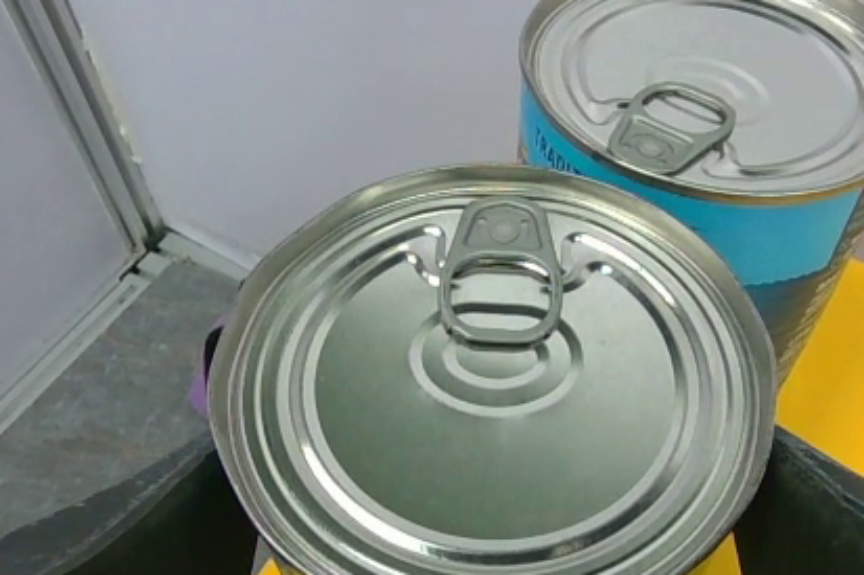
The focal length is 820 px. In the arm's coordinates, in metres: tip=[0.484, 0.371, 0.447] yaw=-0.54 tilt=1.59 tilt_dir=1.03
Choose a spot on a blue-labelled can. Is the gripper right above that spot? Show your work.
Blue-labelled can: at (726, 113)
Going straight down, the gripper lands at: (495, 437)
Offset right in the image ~ 0.047 m
Offset up in the image ~ 0.061 m
Image right, in the arm's axes = (cos(yaw), sin(yaw)) = (cos(-0.54), sin(-0.54)) = (0.858, -0.514)
Image up, in the arm's axes = (-sin(yaw), cos(yaw)) = (0.514, 0.858)
Move = offset right * image right + offset up * image up = 0.047 * (0.858, -0.514) + 0.061 * (0.514, 0.858) = (0.072, 0.028) m
Target = tip + move = (0.484, 0.371) + (0.072, 0.028) = (0.556, 0.399) m
Length of the move = sqrt(0.072**2 + 0.028**2) = 0.077 m
Lined up (within 0.02 m)? 0.077 >= 0.02, so no
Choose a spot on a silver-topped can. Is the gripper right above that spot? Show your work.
Silver-topped can: at (496, 385)
Going straight down, the gripper lands at: (495, 437)
Offset right in the image ~ -0.001 m
Offset up in the image ~ -0.011 m (measured in the arm's xy plane; from this camera angle, the point appears above the landing spot)
Image right, in the arm's axes = (cos(yaw), sin(yaw)) = (cos(-0.54), sin(-0.54)) = (0.858, -0.514)
Image up, in the arm's axes = (-sin(yaw), cos(yaw)) = (0.514, 0.858)
Move = offset right * image right + offset up * image up = -0.001 * (0.858, -0.514) + (-0.011) * (0.514, 0.858) = (-0.007, -0.009) m
Target = tip + move = (0.484, 0.371) + (-0.007, -0.009) = (0.477, 0.362) m
Length of the move = sqrt((-0.007)**2 + (-0.009)**2) = 0.011 m
Lined up (within 0.02 m)? 0.011 < 0.02, so yes
